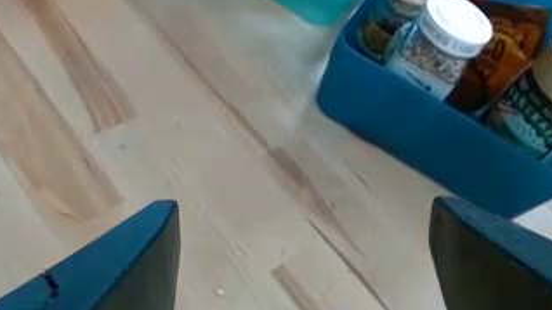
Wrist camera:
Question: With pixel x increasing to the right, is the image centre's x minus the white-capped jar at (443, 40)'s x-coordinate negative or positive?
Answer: Negative

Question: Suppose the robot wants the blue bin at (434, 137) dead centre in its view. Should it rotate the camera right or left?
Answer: Right

